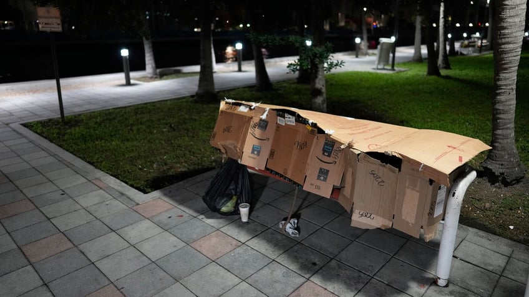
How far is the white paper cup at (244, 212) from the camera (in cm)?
507.4
